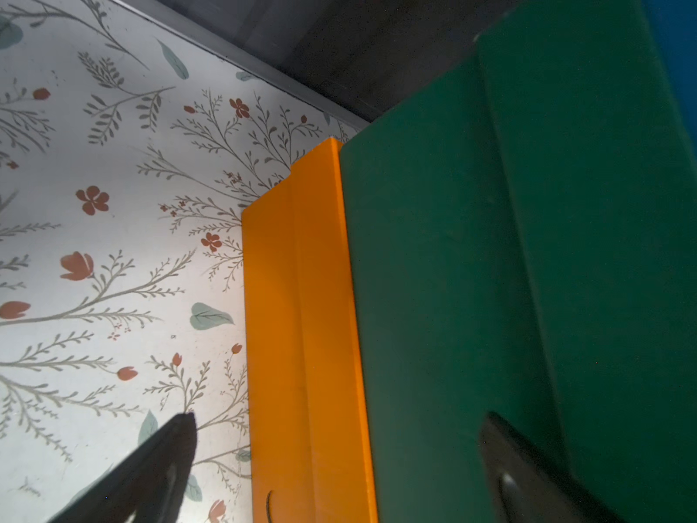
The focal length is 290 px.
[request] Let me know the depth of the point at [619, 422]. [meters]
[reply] 0.080 m
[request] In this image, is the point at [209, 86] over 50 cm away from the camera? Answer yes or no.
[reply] no
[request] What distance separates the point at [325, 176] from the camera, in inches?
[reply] 6.6 in
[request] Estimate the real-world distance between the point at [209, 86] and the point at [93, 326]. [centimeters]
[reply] 19.7 cm
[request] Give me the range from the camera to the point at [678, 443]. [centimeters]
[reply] 7.3 cm
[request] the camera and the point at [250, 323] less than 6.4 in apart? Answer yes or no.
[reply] no
